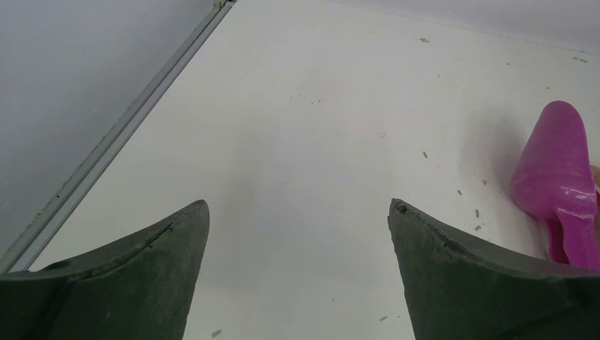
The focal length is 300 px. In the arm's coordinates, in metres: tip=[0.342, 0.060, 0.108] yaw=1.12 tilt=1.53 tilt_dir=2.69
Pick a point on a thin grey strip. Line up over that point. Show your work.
Thin grey strip: at (19, 258)
Where the gripper would land: (291, 275)
Gap right in the image ≈ -0.205 m
Gap up in the image ≈ 0.010 m
Image right, in the arm's axes = (cos(yaw), sin(yaw)) = (cos(1.12), sin(1.12)) = (0.436, 0.900)
Image up, in the arm's axes = (-sin(yaw), cos(yaw)) = (-0.900, 0.436)
Move = gap right × image right + gap up × image up = -0.205 × (0.436, 0.900) + 0.010 × (-0.900, 0.436) = (-0.098, -0.180) m
Target = tip + move = (0.342, 0.060) + (-0.098, -0.180) = (0.244, -0.120) m
Length of the move = √((-0.098)² + (-0.180)²) = 0.205 m
Lined up before the move (within 0.02 m)? 0.205 ≥ 0.02, so no
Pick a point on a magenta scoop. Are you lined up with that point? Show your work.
Magenta scoop: at (552, 185)
Where the gripper would land: (291, 275)
Gap right in the image ≈ 0.203 m
Gap up in the image ≈ 0.056 m
Image right, in the arm's axes = (cos(yaw), sin(yaw)) = (cos(1.12), sin(1.12)) = (0.436, 0.900)
Image up, in the arm's axes = (-sin(yaw), cos(yaw)) = (-0.900, 0.436)
Move = gap right × image right + gap up × image up = 0.203 × (0.436, 0.900) + 0.056 × (-0.900, 0.436) = (0.038, 0.207) m
Target = tip + move = (0.342, 0.060) + (0.038, 0.207) = (0.380, 0.267) m
Length of the move = √(0.038² + 0.207²) = 0.210 m
Lined up (within 0.02 m)? 0.210 ≥ 0.02, so no
